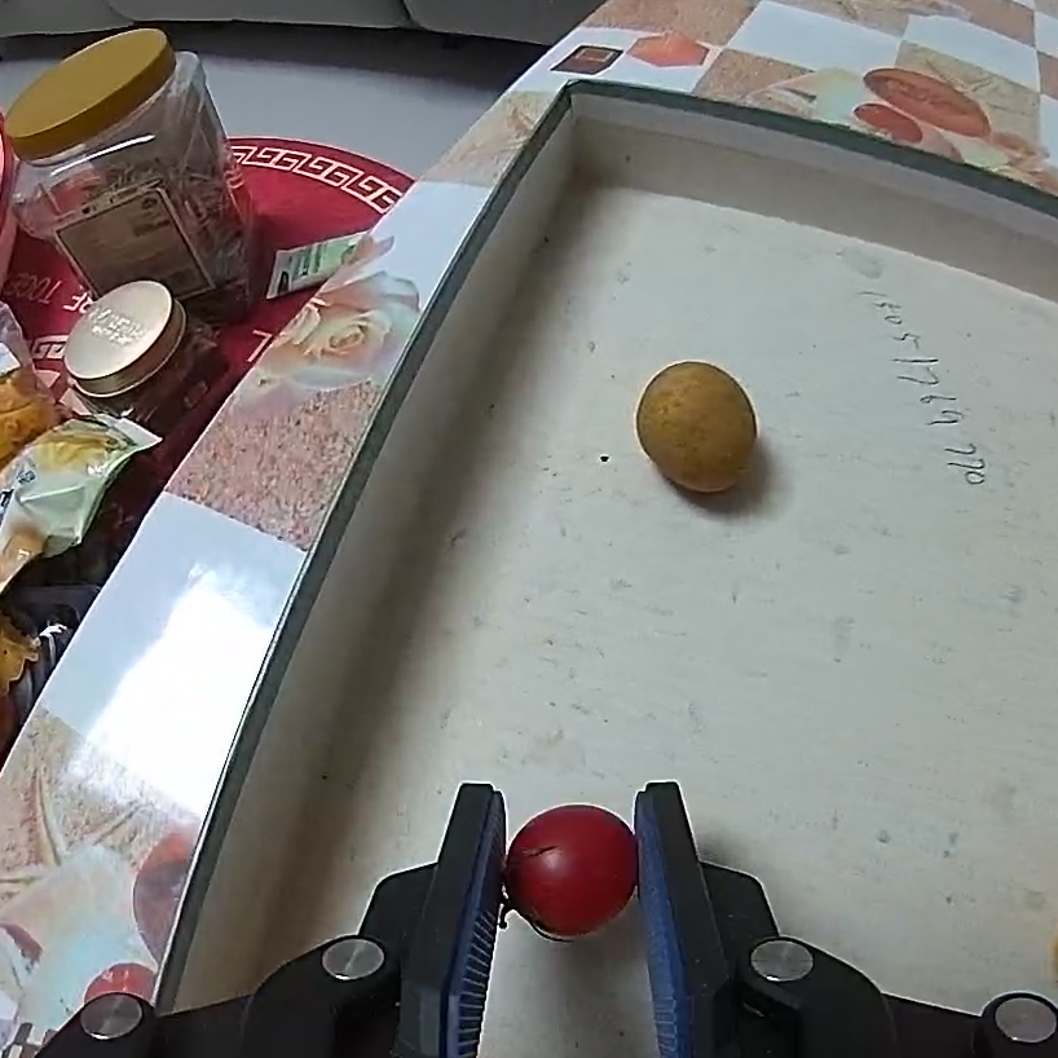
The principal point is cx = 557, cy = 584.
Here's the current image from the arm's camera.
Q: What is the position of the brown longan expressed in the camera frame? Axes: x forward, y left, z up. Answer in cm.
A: (15.3, -2.4, 3.4)
